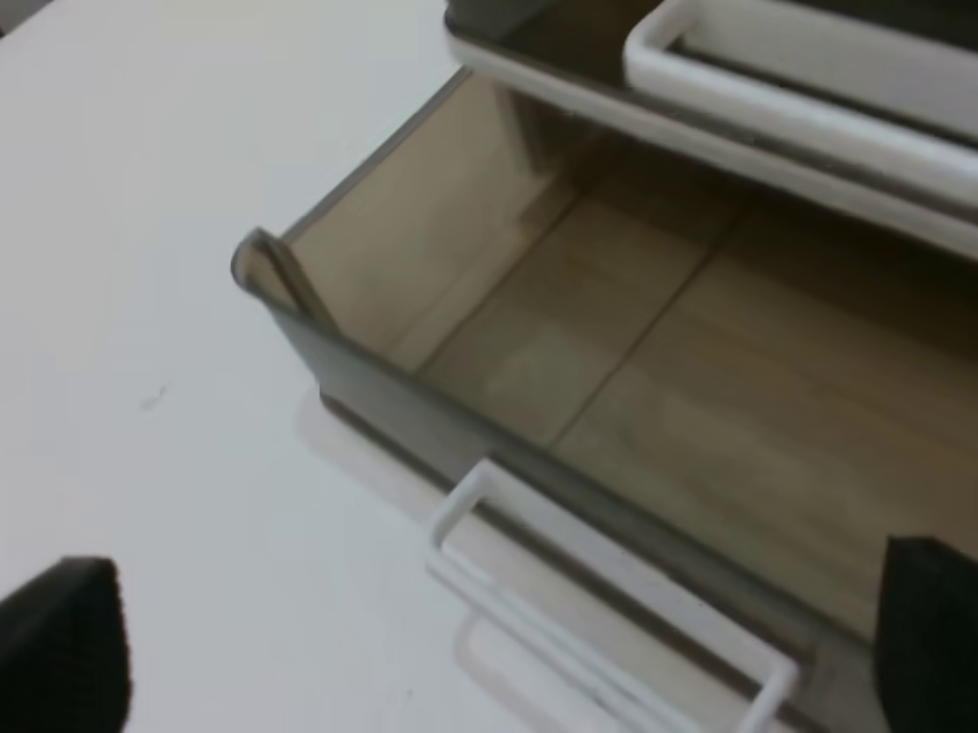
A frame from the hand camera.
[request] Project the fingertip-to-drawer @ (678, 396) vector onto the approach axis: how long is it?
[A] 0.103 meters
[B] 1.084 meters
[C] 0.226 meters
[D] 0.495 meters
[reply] C
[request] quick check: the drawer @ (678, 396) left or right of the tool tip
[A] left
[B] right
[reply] B
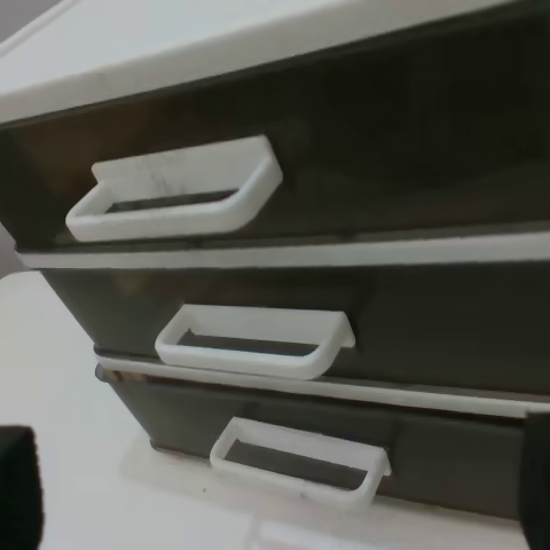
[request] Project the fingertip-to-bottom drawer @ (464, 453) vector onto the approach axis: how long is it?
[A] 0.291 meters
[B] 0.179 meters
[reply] B
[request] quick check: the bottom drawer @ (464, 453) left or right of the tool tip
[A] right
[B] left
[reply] A
